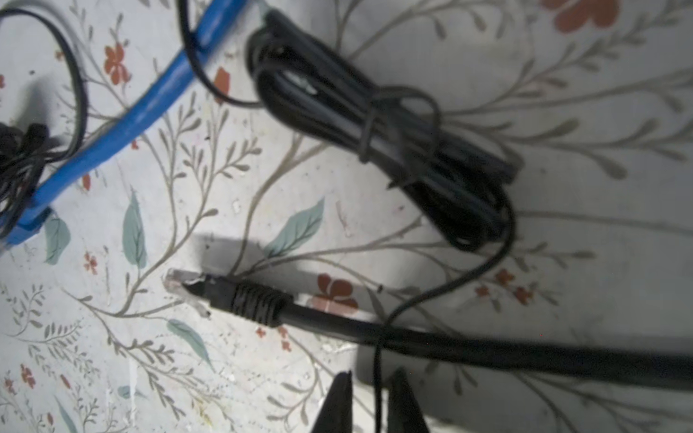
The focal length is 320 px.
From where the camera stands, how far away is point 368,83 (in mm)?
76

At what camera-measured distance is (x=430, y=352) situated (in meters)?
0.085

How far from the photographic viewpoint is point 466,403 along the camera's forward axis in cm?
8.6

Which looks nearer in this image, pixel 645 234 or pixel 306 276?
pixel 645 234

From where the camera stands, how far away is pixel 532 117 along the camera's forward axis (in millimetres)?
63

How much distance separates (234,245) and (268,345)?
35mm

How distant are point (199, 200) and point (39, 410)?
0.739 feet

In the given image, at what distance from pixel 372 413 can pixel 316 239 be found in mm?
55

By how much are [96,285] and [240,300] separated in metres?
0.099

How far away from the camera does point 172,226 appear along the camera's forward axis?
124 mm

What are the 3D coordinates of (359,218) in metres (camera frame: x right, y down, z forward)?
(0.004, 0.000, 0.088)

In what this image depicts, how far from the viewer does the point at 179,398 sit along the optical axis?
0.492 feet

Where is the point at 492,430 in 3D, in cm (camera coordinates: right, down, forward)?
(4.0, 5.4, 8.4)

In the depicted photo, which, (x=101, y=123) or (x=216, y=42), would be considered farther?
(x=101, y=123)

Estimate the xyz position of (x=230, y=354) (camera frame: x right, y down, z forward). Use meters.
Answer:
(-0.043, 0.049, 0.126)

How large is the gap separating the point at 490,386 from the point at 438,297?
0.026 metres

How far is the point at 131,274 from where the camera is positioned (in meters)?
0.143

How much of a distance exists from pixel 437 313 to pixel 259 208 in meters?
0.061

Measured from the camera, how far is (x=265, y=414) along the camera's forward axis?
12.6cm

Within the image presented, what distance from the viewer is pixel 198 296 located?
115 millimetres

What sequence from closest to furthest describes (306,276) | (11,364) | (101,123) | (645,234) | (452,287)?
1. (645,234)
2. (452,287)
3. (306,276)
4. (101,123)
5. (11,364)

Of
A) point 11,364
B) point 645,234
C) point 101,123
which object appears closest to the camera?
point 645,234
